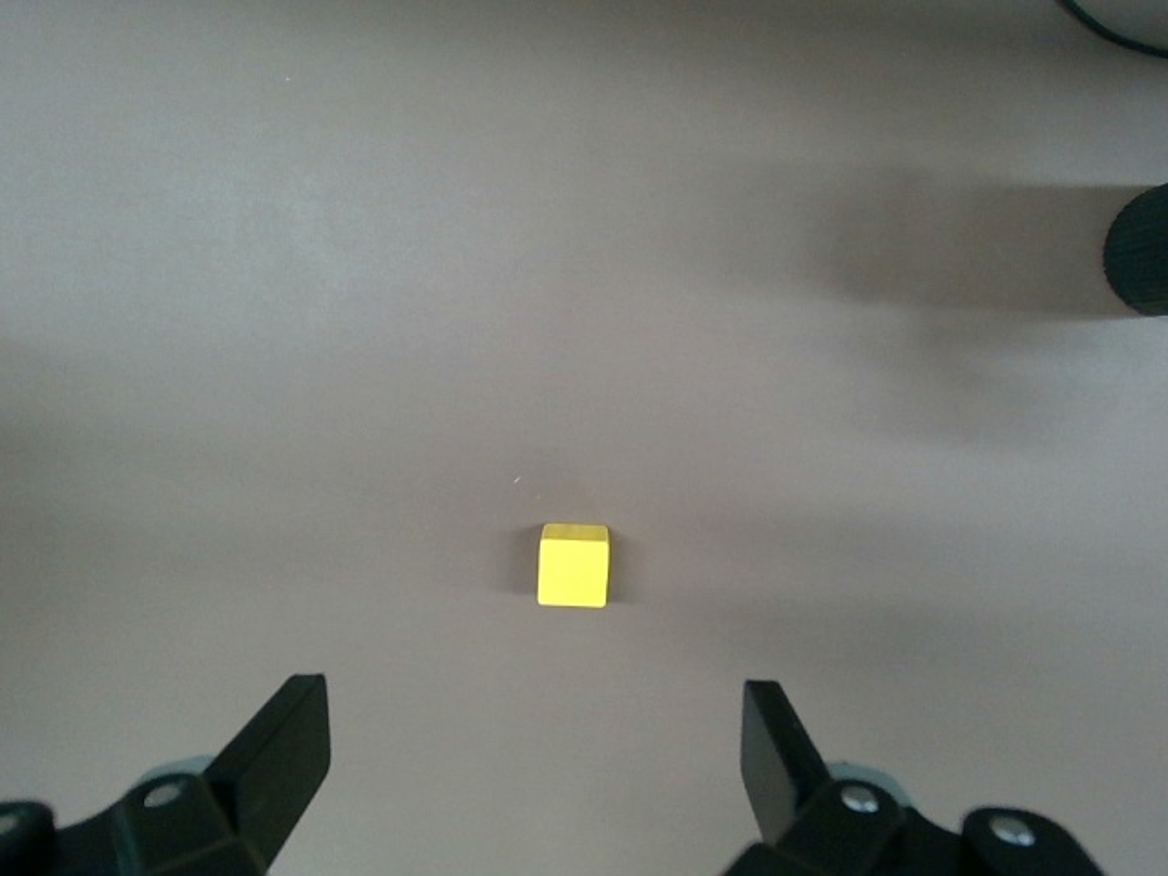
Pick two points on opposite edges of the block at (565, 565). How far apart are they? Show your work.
True size ≈ 4.9 cm
Endpoints: (539, 565), (608, 565)
Size in the image = 608 − 539 = 69 px
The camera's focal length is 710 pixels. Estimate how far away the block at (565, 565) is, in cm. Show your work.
Distance = focal length × true size / size in the image = 710 × 4.9 / 69 = 50.4 cm
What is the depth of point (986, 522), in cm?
54.4
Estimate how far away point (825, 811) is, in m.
0.103
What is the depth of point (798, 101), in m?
0.506
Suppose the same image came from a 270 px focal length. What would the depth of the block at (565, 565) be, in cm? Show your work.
Distance = focal length × true size / size in the image = 270 × 4.9 / 69 = 19.2 cm
